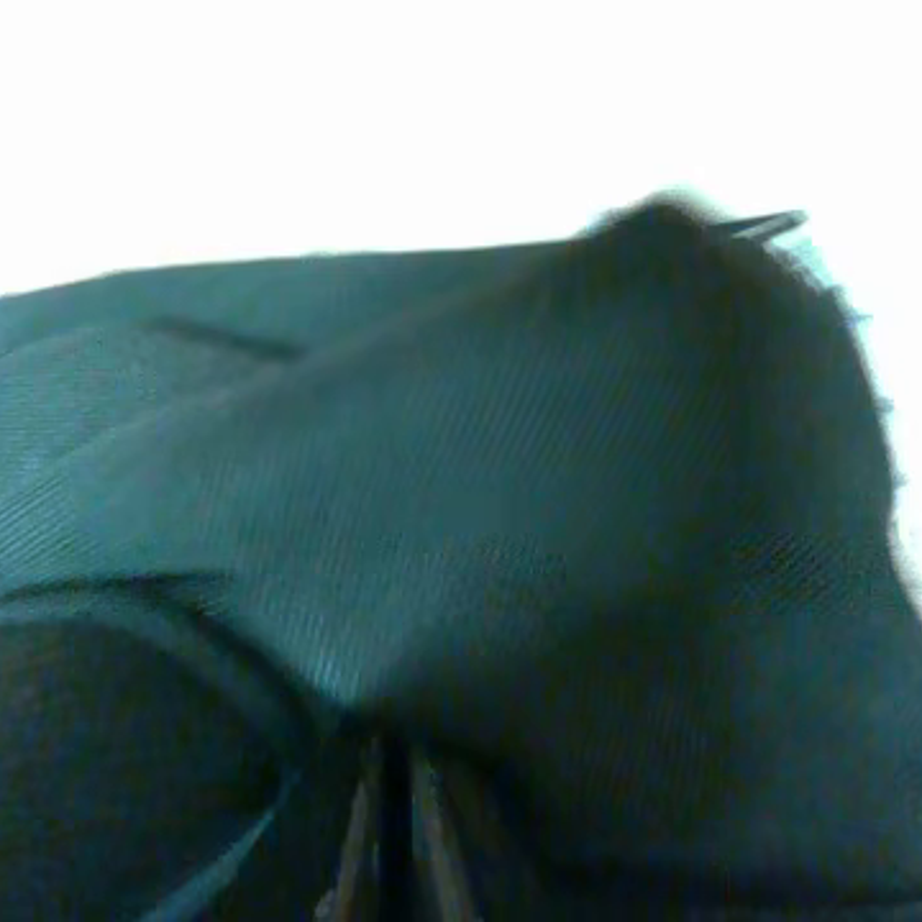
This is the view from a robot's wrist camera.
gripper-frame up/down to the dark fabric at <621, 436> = Up 3.3 cm.
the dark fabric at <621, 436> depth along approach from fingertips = 1.8 cm.
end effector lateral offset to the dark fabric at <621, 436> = Right 2.7 cm.
